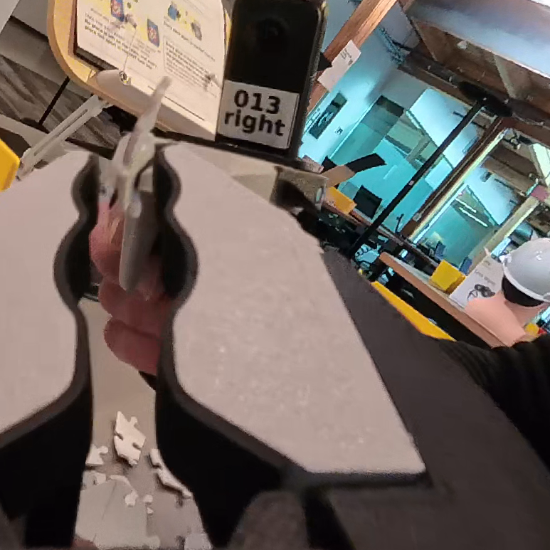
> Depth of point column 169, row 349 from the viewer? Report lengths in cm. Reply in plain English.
The image puts point column 169, row 349 at a depth of 7.8 cm.
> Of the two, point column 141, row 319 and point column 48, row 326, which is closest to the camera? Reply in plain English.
Of point column 141, row 319 and point column 48, row 326, the camera is closer to point column 48, row 326.
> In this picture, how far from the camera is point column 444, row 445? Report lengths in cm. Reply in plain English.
Relative to the camera, point column 444, row 445 sits at a depth of 7.5 cm.
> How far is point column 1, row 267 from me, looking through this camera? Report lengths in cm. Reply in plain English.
Relative to the camera, point column 1, row 267 sits at a depth of 8.3 cm.
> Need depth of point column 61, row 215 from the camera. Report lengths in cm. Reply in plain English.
Measured from the camera, point column 61, row 215 is 9.5 cm away.
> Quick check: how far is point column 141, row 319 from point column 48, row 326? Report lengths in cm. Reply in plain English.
As the crow flies, point column 141, row 319 to point column 48, row 326 is 16.4 cm.
